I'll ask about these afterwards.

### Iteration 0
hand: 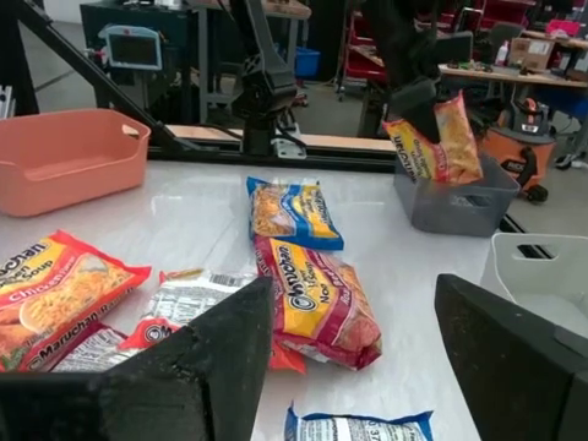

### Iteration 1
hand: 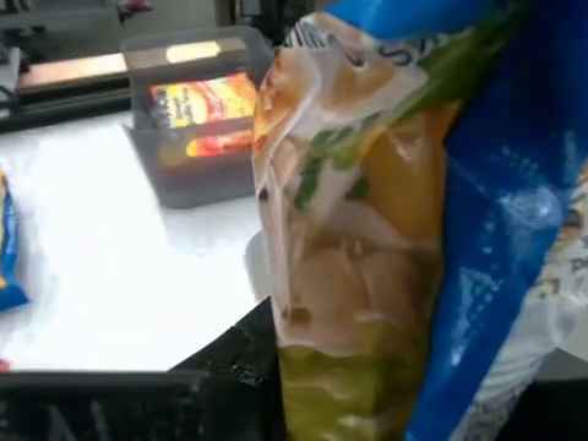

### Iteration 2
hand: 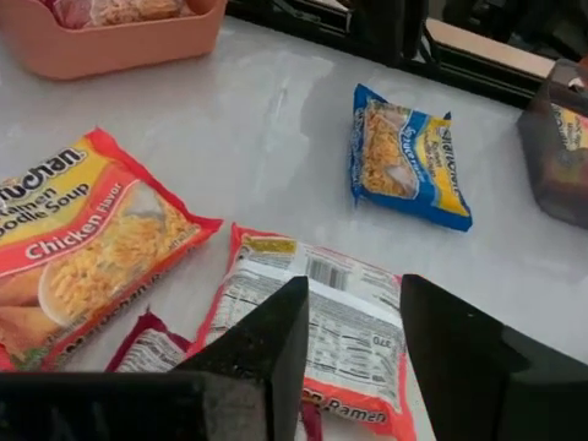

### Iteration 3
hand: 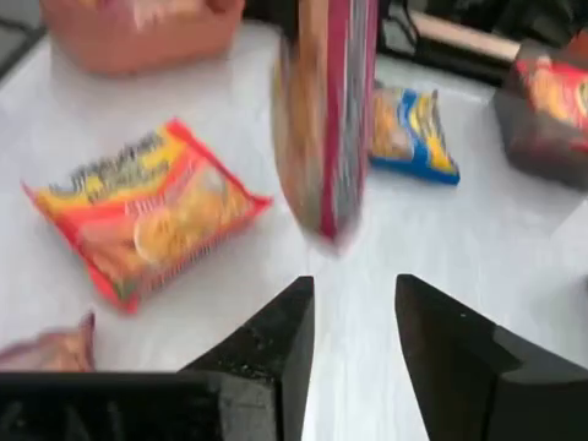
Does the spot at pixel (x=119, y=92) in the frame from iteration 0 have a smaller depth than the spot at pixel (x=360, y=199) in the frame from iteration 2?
No
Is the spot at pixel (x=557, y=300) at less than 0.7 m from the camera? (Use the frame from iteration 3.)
Yes
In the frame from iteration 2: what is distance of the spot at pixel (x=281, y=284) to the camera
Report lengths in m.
0.247 m
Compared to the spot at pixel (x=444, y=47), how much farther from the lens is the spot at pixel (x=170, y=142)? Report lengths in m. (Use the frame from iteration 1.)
0.244 m
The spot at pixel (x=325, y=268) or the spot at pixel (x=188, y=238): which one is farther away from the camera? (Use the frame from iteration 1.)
The spot at pixel (x=188, y=238)
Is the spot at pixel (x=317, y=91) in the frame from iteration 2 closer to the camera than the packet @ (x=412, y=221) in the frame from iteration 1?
No
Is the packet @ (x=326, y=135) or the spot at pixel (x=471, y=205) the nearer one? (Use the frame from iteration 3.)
The packet @ (x=326, y=135)
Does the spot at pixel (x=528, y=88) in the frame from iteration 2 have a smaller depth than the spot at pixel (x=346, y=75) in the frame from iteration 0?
Yes
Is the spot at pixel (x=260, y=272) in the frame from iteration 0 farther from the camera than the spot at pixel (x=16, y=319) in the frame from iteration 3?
Yes
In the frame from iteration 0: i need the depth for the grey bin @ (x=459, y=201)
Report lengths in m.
0.517 m
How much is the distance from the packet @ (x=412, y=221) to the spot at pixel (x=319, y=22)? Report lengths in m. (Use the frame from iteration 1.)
0.033 m
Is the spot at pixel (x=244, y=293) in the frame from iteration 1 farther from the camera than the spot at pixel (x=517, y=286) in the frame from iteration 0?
No
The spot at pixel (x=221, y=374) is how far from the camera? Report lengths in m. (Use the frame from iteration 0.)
0.066 m
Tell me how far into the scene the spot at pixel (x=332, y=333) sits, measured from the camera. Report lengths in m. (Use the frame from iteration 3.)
0.296 m
